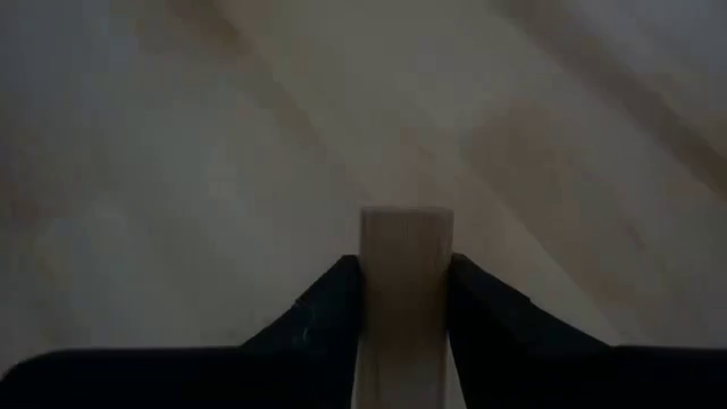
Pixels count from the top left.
Relative to the camera, the plain wood block at pixel <406, 285> sits at a depth of 3.7 in.
From the look of it, the spot at <64, 348> is 6.0 in from the camera.
Looking through the camera, the spot at <156, 284> is about 6.2 in away.
A straight line from the spot at <539, 216> to the plain wood block at pixel <406, 285> would be 3.7 in long.
